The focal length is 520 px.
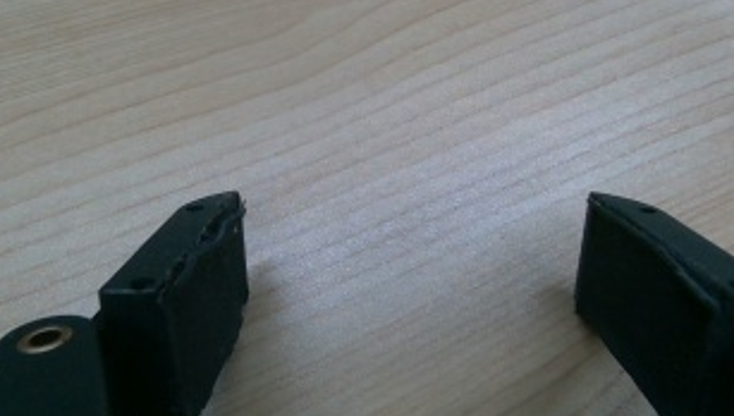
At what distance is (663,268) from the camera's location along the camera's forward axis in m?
0.068

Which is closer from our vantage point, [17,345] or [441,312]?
[17,345]

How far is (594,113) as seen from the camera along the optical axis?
0.131m

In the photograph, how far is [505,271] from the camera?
11.1 cm

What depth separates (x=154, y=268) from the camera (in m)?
0.070

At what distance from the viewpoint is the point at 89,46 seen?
14.1 centimetres

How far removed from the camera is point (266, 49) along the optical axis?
141 millimetres

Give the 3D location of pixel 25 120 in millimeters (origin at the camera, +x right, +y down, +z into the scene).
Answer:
(-86, -22, 129)

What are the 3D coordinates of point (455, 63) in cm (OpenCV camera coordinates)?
(2.4, -3.9, 13.8)

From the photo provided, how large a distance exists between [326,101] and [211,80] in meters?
0.031

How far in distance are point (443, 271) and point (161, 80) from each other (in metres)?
0.088

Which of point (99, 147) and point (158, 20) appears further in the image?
point (158, 20)

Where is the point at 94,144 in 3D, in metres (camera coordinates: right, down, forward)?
(-0.067, -0.016, 0.126)

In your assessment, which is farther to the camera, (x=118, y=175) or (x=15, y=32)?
(x=15, y=32)

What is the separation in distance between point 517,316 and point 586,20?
9.1 cm

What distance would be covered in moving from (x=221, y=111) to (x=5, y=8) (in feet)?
0.255

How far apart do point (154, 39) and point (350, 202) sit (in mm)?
75

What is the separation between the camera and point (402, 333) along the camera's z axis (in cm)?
10.5

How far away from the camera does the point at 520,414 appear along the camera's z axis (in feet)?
0.320

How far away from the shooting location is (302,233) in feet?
0.377

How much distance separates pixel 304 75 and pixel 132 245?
6.0cm

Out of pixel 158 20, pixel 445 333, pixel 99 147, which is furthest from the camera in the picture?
pixel 158 20

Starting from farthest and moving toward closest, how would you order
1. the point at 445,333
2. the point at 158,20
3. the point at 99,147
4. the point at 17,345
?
the point at 158,20
the point at 99,147
the point at 445,333
the point at 17,345
